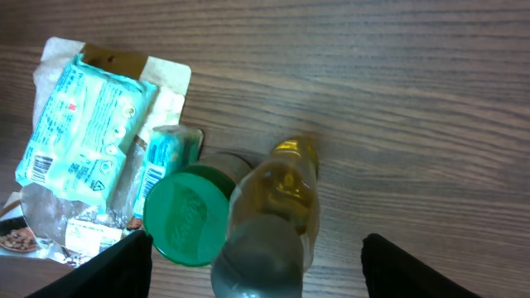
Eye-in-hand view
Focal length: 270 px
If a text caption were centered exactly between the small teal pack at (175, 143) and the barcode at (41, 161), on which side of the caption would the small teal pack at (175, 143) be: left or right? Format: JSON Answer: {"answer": "right"}
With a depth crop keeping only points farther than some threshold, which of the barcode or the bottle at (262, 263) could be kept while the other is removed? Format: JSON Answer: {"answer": "the barcode"}
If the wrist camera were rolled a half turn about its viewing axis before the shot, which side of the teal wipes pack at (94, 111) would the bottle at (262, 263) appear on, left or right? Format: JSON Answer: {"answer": "left"}
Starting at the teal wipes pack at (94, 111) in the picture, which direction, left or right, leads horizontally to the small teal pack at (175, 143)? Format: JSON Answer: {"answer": "right"}
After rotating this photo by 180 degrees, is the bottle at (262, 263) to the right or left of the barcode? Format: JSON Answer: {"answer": "left"}
